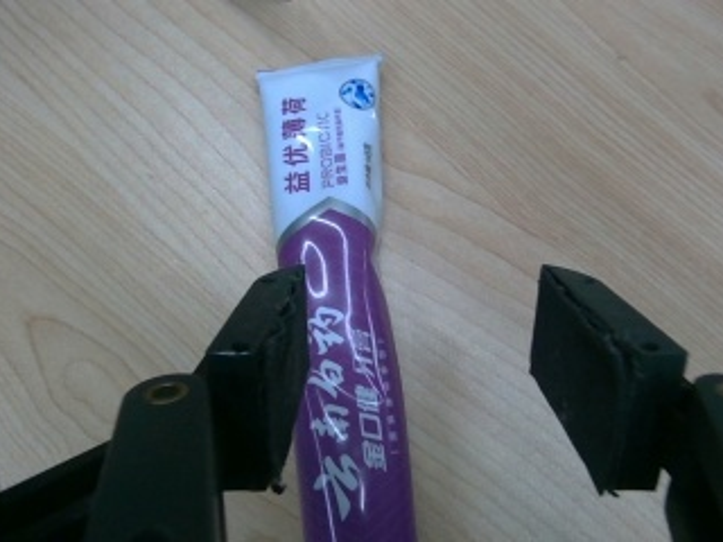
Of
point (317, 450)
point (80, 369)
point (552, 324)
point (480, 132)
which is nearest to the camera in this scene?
point (552, 324)

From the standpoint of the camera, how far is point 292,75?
169mm

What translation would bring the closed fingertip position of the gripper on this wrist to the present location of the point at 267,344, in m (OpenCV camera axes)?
(-0.027, 0.005, -0.038)

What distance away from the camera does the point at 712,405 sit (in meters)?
0.060

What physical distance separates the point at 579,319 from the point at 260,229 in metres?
0.114

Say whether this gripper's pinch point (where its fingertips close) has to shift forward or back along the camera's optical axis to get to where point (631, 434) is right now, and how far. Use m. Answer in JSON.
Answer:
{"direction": "back", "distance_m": 0.043}

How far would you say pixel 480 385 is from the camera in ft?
0.507

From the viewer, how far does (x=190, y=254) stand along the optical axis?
0.541 feet

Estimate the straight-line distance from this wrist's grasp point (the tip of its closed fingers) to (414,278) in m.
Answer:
0.052

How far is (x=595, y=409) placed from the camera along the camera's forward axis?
2.97 inches

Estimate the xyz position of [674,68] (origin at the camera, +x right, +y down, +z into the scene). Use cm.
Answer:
(12.2, -7.9, 18.5)

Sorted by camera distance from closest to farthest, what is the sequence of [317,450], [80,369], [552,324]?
[552,324] → [317,450] → [80,369]

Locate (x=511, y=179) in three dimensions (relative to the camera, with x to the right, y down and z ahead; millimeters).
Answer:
(54, -33, 173)

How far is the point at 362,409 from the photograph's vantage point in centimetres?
12.9

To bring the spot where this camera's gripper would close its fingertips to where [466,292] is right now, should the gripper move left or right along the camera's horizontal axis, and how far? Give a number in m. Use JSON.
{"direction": "right", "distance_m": 0.022}

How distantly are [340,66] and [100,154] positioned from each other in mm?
89

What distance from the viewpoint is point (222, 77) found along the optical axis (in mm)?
183

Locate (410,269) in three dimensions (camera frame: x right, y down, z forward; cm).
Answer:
(1.6, 0.0, 16.4)

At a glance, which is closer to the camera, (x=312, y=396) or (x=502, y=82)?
(x=312, y=396)

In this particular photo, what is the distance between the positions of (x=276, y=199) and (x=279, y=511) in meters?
0.095

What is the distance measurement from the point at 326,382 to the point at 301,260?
1.39 inches

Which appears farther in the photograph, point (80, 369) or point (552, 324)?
point (80, 369)

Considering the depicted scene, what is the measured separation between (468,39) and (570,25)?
42mm

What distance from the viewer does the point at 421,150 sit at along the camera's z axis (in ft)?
0.576

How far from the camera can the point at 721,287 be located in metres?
0.163

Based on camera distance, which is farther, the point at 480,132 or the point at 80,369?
the point at 480,132

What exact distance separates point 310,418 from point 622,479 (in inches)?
3.04
